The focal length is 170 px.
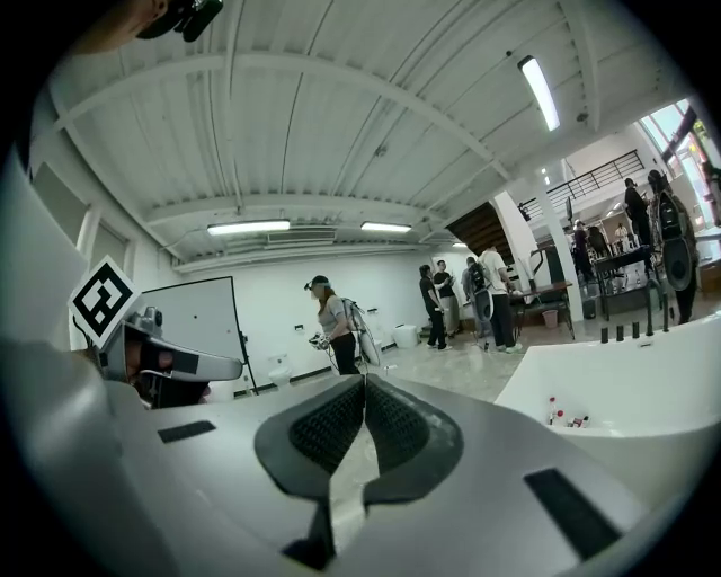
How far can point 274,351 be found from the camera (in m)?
3.00

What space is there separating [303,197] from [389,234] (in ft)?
8.35

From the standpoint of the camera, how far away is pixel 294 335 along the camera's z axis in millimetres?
3222

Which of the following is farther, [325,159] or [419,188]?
[419,188]

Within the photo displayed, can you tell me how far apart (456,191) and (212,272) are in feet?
16.20

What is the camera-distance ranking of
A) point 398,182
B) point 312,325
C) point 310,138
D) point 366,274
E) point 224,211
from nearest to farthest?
point 310,138, point 224,211, point 398,182, point 312,325, point 366,274

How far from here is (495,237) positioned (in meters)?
3.67

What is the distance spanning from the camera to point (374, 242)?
4.22 metres

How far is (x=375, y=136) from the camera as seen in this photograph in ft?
5.17

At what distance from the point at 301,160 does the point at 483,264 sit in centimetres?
276.0

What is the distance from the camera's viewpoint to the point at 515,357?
1706mm

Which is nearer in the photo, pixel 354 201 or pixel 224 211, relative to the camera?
pixel 224 211

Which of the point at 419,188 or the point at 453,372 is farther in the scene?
the point at 419,188

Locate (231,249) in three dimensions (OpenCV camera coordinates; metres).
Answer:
(-2.519, -0.784, 2.722)

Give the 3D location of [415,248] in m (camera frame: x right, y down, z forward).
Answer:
(1.487, -1.234, 4.781)

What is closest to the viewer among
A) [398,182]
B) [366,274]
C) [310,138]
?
[310,138]

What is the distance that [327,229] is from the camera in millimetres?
3184

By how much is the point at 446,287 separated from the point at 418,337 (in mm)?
1382

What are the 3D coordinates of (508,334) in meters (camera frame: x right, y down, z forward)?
(2.015, 0.604, 1.926)

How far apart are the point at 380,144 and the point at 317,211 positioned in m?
1.48

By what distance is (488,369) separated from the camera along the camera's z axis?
1.75 m

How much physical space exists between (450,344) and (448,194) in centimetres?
291.0

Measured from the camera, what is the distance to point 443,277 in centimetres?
378.2
